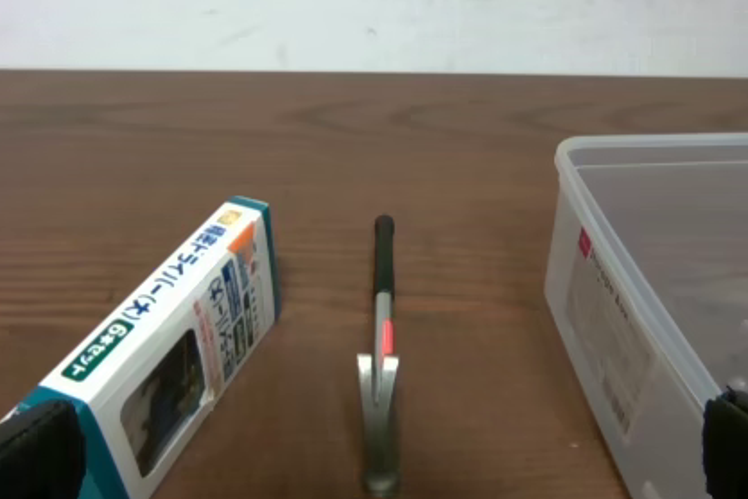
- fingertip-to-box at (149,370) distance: 16 cm
